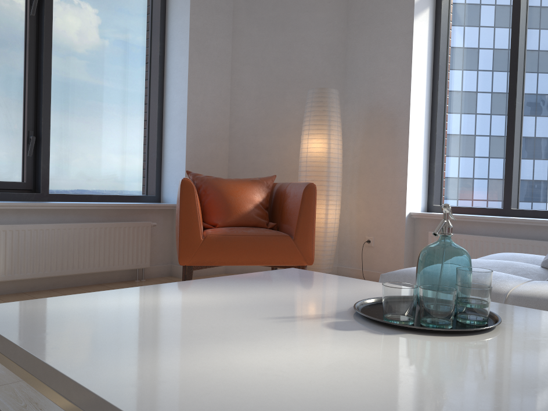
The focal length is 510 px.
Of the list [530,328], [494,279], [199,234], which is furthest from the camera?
[199,234]

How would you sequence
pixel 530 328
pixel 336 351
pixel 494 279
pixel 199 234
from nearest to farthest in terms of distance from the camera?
pixel 336 351 < pixel 530 328 < pixel 494 279 < pixel 199 234

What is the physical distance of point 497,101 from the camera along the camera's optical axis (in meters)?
4.02

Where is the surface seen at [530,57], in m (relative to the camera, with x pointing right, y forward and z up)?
(1.93, 3.85, 1.11)

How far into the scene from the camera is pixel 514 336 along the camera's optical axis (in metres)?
1.05

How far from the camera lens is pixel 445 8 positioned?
4.27m

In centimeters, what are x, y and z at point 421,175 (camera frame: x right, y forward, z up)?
(121, 421, 24)

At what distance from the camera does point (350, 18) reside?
4.44 metres

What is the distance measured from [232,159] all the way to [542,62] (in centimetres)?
253

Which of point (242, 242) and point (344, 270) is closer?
point (242, 242)

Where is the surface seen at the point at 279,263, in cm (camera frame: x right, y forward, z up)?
(4, 328, -37)

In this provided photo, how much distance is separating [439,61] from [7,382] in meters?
3.79

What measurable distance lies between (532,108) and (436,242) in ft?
10.3

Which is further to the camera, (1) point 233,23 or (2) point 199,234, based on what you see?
(1) point 233,23

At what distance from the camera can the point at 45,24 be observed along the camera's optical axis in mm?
3672

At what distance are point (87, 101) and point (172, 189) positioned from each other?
949mm

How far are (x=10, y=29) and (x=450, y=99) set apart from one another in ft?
11.2

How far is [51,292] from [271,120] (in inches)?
87.8

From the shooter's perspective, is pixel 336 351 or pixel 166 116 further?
pixel 166 116

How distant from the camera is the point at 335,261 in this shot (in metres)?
4.52

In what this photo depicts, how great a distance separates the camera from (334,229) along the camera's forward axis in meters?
4.05

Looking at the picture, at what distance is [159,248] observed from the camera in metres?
4.20

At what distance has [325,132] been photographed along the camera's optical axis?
157 inches
